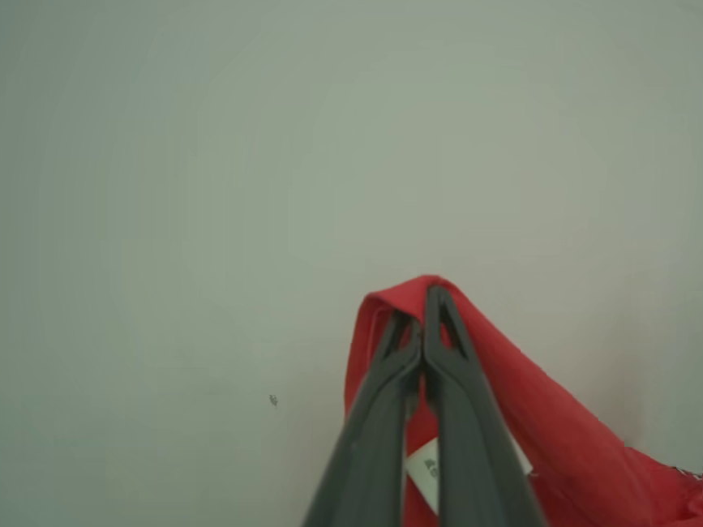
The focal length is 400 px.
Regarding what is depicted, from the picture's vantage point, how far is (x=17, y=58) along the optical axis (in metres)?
0.297

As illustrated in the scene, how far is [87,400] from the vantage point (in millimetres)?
203

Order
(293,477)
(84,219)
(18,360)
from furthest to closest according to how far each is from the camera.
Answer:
(84,219)
(293,477)
(18,360)

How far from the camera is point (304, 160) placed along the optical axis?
12.87 inches

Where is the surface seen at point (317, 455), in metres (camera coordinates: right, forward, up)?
(-0.020, 0.244, -0.115)

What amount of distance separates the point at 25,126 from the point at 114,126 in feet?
0.187

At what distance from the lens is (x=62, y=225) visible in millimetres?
296

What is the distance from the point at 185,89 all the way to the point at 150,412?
230mm

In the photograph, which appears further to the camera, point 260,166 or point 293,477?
point 260,166

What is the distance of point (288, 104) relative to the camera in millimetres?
334

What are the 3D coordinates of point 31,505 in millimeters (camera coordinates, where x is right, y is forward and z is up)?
(-150, 203, -114)

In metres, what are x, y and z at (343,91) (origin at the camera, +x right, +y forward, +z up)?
(-0.007, 0.348, 0.150)

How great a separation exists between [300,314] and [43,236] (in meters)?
0.194

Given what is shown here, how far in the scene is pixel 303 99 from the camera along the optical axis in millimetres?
338

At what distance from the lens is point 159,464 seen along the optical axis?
0.218 m

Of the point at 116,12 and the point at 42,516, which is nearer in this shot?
the point at 42,516

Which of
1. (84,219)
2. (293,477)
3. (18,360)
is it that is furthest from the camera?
(84,219)

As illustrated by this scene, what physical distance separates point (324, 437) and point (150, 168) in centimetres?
22.5

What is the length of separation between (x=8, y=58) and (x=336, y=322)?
0.964 ft

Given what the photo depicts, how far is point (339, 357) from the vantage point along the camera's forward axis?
239 mm

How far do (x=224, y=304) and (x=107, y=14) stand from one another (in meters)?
0.242

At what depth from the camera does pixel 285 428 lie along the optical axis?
235 millimetres
